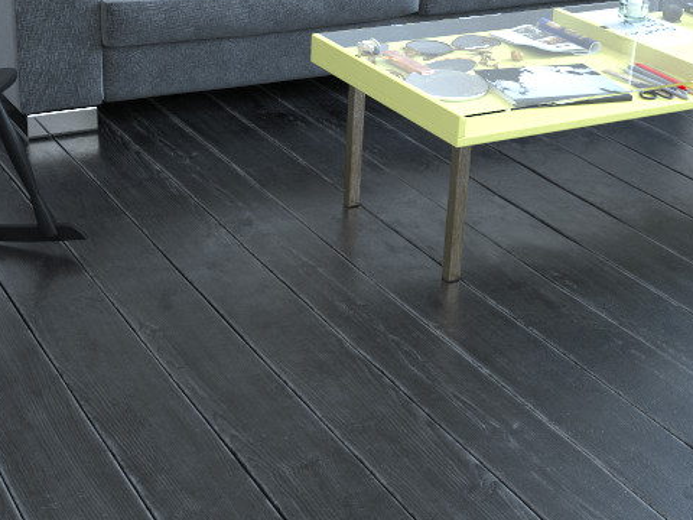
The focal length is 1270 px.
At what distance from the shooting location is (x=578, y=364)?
2.38 m

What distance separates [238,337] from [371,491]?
530 mm

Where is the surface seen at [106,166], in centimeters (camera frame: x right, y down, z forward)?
(-60, -23, 315)

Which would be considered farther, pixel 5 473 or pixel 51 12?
pixel 51 12

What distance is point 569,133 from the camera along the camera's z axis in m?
3.52

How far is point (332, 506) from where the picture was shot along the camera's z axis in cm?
195

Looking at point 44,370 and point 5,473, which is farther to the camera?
point 44,370

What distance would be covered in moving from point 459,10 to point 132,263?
152 cm

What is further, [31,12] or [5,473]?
[31,12]

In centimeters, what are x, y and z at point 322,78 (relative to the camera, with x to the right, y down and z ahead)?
(-7, -56, 388)

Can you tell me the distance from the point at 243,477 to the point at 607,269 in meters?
1.08

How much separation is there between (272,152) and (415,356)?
1.07 metres

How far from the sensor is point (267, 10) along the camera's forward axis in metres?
3.42

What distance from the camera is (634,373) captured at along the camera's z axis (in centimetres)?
235

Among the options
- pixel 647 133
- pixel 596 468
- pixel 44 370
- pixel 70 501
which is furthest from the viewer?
pixel 647 133

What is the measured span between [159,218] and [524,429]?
1084 mm

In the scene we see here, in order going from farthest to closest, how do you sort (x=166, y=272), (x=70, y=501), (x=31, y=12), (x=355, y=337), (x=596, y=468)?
1. (x=31, y=12)
2. (x=166, y=272)
3. (x=355, y=337)
4. (x=596, y=468)
5. (x=70, y=501)

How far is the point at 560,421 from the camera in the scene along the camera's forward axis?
2.20 meters

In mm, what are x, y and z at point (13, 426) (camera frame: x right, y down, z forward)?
(-547, 273, 2110)

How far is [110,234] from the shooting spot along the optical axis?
279 cm

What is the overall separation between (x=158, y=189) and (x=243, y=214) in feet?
0.80

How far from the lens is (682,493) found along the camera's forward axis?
6.64 ft

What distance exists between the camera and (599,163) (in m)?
3.32
